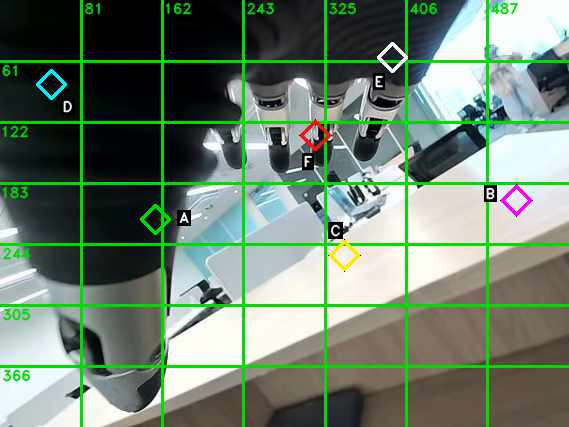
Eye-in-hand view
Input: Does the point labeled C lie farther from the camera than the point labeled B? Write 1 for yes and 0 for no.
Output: 1
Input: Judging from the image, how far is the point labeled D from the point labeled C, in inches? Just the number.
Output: 15.2
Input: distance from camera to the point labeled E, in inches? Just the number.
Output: 3.1
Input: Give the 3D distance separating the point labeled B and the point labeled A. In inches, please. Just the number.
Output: 11.1
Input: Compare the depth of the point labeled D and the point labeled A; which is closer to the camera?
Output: point labeled D
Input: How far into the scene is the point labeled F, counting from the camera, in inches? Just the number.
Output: 6.8
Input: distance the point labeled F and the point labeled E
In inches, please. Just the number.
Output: 3.6
